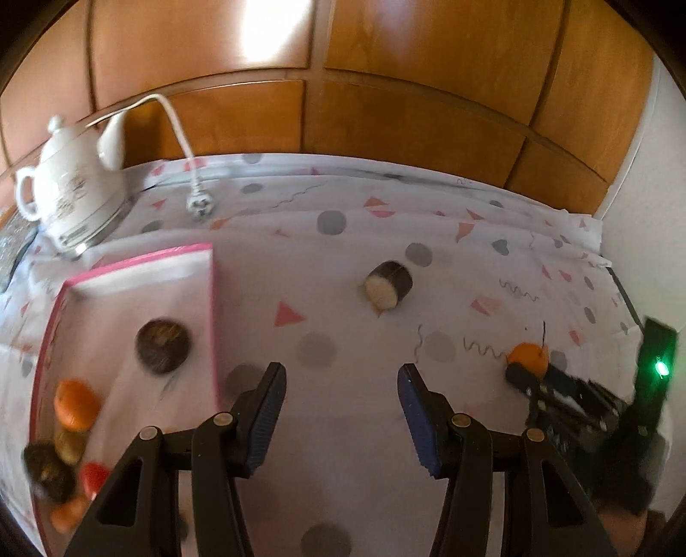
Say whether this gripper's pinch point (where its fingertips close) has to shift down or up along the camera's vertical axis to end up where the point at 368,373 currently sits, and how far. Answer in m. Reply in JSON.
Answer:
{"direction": "down", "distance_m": 0.020}

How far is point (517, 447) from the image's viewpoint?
61mm

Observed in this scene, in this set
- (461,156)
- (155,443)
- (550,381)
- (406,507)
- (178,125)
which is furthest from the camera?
(461,156)

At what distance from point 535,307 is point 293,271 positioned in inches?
11.06

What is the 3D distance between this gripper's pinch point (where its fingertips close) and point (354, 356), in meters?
0.063

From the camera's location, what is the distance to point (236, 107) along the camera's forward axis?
0.926 feet

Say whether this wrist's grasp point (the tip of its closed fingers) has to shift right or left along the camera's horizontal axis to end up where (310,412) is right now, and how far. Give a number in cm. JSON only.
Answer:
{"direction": "left", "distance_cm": 2.0}

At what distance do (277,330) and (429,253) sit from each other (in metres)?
0.183

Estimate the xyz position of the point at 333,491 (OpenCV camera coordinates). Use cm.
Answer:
(-0.5, 11.7, 12.8)

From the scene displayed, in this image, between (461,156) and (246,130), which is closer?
(246,130)

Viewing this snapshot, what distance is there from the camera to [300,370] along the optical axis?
0.584ft

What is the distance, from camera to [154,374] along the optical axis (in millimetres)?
151

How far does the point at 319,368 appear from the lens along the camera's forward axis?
18.1 centimetres

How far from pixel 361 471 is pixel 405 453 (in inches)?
1.27

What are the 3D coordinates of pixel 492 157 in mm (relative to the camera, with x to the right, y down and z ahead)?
(271, -251, 364)

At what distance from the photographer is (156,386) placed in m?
0.146

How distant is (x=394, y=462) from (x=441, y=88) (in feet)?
1.485

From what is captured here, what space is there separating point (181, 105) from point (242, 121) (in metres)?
0.107

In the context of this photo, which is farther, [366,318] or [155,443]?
[366,318]

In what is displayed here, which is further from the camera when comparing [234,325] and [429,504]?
[234,325]

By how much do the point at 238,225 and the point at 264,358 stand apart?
0.486 ft

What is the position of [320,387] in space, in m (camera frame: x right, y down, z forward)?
(-0.014, 0.061, 0.172)

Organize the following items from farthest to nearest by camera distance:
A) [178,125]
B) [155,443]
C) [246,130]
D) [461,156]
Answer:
[461,156] > [246,130] > [178,125] > [155,443]

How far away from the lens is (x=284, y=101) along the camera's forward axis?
0.288 meters

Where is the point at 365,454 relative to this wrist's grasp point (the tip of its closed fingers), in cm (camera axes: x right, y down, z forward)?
(1.6, 6.5, 1.6)

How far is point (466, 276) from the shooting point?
10.52 inches

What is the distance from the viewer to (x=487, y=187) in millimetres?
391
